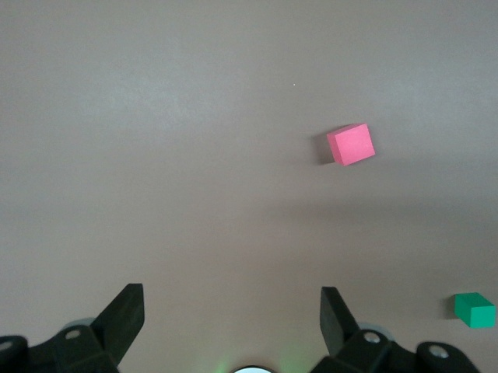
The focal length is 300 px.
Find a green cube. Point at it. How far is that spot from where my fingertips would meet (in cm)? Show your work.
Where the fingertips would meet: pixel (232, 303), depth ≈ 16.4 cm
Green cube: pixel (476, 311), depth ≈ 61.6 cm
Ahead = object depth − fingertip depth = 61.6 − 16.4 = 45.2 cm
Right of the fingertips ≈ 47.4 cm
Down from the fingertips ≈ 18.8 cm
Distance = √(ahead² + right² + down²) = √(45.2² + 47.4² + 18.8²) = 68.1 cm
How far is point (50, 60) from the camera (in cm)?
57.3
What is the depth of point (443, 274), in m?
0.653
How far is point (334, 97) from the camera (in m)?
0.579
